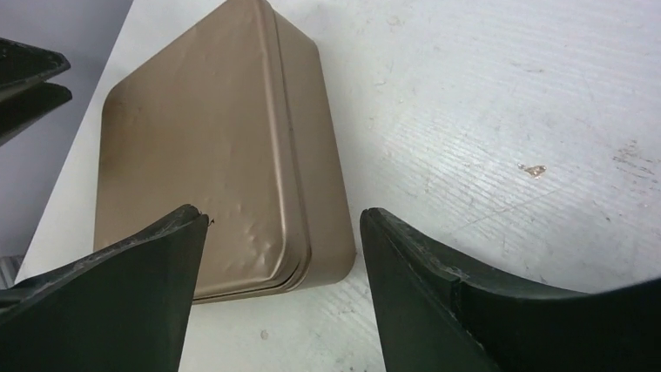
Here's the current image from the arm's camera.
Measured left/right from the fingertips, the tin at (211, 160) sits 0.043 m to the left.
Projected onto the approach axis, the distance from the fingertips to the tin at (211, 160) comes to 0.067 m.
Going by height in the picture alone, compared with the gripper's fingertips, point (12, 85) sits higher.
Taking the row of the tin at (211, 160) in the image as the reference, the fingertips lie below it.
